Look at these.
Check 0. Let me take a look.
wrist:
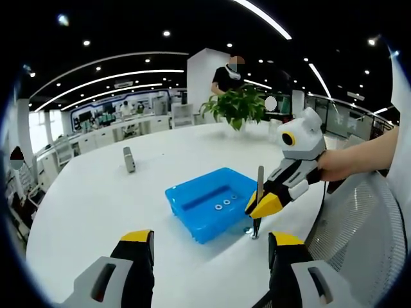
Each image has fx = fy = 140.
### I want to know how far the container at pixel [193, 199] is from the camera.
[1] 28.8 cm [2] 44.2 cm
[1] 28.8 cm

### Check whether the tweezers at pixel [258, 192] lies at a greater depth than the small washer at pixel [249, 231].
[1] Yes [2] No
[2] No

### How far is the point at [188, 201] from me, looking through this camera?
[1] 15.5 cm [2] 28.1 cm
[2] 28.1 cm

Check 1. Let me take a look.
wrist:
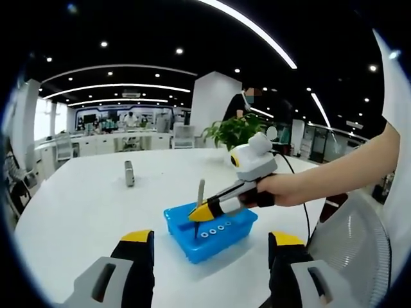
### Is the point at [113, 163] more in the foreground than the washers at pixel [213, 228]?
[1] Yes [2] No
[2] No

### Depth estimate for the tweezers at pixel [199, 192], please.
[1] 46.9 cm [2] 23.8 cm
[2] 23.8 cm

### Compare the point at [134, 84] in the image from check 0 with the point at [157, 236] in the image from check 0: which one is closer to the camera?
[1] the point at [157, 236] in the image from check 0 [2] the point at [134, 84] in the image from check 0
[1] the point at [157, 236] in the image from check 0

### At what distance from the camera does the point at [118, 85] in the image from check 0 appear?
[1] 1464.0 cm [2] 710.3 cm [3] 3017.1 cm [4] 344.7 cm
[4] 344.7 cm

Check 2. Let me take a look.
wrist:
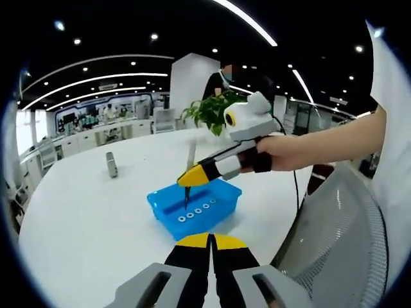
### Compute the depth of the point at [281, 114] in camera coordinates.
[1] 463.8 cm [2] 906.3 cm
[1] 463.8 cm

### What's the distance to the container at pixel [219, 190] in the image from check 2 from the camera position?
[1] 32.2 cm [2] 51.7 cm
[1] 32.2 cm

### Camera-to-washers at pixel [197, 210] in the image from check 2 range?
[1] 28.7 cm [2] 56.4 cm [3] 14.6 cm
[1] 28.7 cm

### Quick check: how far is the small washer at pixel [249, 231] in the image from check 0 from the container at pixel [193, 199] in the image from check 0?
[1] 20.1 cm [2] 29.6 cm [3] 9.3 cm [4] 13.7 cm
[4] 13.7 cm

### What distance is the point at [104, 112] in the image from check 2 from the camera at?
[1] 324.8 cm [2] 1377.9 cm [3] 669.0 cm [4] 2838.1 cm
[1] 324.8 cm

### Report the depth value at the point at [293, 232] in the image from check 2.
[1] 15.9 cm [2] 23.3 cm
[2] 23.3 cm

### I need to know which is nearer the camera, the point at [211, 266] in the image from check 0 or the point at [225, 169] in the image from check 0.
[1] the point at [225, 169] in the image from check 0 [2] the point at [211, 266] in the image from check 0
[2] the point at [211, 266] in the image from check 0

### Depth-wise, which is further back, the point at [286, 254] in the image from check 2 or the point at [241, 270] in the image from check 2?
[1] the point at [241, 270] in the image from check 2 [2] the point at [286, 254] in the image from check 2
[2] the point at [286, 254] in the image from check 2

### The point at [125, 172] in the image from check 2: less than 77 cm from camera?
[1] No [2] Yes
[2] Yes

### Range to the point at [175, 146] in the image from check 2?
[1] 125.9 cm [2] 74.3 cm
[2] 74.3 cm

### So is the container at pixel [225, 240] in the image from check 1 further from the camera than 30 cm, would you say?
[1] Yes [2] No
[2] No

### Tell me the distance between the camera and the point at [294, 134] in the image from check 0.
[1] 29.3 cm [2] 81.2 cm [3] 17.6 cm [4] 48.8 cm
[3] 17.6 cm

